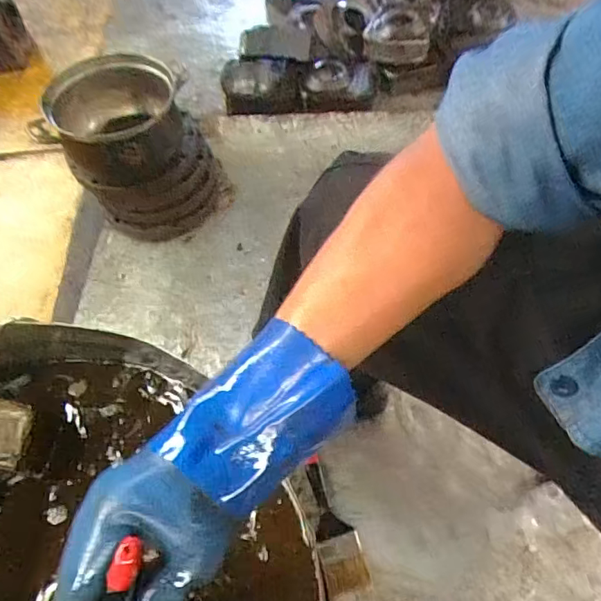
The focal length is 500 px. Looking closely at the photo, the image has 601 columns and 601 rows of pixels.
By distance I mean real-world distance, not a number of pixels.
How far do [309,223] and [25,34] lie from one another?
58.43 inches

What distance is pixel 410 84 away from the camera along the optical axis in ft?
4.51

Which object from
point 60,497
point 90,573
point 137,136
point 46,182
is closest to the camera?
point 90,573

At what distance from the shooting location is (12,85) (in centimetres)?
157.2

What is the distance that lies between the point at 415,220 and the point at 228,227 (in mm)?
866

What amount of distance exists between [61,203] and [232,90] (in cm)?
58.2

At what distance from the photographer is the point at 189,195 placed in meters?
1.09

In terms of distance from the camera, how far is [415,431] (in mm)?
834

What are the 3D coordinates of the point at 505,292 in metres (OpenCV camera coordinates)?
(0.154, -0.006, 0.379)

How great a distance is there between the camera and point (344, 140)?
1284 millimetres

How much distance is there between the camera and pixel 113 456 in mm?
532

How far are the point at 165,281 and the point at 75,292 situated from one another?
0.19 meters

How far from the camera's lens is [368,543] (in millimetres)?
752

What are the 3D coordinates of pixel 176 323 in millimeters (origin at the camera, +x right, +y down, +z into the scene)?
(-244, 46, 993)

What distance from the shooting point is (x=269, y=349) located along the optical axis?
31.1cm

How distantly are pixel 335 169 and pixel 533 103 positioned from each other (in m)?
0.18

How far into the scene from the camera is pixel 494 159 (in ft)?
0.92

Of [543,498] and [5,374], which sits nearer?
[5,374]

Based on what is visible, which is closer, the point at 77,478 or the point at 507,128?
the point at 507,128

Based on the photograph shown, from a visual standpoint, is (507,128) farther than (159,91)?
No

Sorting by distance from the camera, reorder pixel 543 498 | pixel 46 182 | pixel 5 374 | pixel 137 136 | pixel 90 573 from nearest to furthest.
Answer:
pixel 90 573 → pixel 5 374 → pixel 543 498 → pixel 137 136 → pixel 46 182

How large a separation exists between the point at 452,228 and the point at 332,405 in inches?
5.20

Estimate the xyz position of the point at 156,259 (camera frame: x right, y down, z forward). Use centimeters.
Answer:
(-31.1, -8.9, 108.4)
